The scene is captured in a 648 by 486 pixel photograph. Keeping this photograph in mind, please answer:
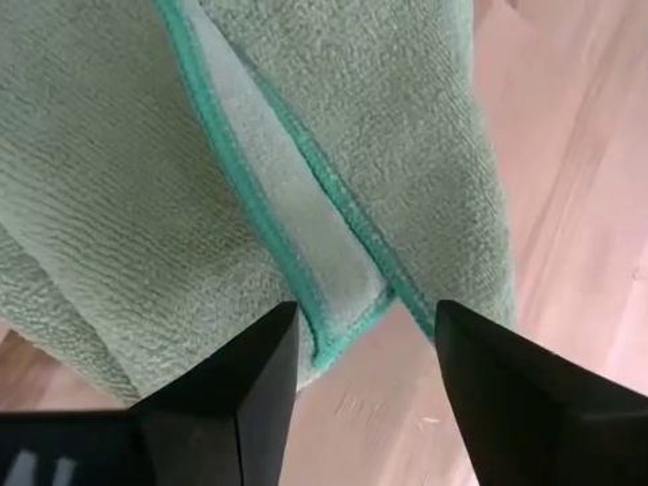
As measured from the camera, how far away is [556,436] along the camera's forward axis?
58 mm

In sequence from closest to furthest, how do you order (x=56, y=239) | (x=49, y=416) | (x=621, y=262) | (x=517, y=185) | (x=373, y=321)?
1. (x=49, y=416)
2. (x=56, y=239)
3. (x=373, y=321)
4. (x=517, y=185)
5. (x=621, y=262)

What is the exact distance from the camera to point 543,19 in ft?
0.632

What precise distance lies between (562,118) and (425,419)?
0.145 m

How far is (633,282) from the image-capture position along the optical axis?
0.213 m

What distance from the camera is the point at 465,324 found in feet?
0.288

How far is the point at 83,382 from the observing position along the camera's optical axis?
12.6cm

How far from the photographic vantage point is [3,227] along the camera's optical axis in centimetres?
11.6

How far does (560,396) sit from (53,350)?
0.123 metres

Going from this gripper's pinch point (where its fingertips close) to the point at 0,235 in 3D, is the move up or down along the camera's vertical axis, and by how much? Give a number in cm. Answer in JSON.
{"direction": "up", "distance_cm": 2.1}

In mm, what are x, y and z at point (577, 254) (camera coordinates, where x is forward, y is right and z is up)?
(199, 116, -5)

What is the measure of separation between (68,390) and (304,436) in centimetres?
7.5

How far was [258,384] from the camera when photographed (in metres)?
0.067

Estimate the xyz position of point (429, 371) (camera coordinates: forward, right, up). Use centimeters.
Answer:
(16.9, 4.1, -5.0)

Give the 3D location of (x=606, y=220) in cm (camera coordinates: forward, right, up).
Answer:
(20.6, 13.5, 1.1)

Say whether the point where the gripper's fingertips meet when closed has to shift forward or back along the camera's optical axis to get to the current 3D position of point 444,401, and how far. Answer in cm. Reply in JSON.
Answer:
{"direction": "forward", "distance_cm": 6.2}

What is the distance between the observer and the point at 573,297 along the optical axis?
0.197 m

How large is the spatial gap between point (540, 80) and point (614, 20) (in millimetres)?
61

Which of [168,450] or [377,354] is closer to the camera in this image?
[168,450]

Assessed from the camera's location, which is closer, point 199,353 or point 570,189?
point 199,353

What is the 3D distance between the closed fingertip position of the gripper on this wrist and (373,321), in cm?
4.2

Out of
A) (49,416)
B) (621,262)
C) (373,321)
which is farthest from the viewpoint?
(621,262)

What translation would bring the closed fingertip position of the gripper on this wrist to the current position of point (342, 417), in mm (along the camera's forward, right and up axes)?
(47, -5, -43)

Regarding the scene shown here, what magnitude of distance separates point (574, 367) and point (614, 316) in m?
0.172

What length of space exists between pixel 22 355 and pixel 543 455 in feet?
0.427

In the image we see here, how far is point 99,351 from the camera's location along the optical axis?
122 millimetres

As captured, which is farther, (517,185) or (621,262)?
(621,262)
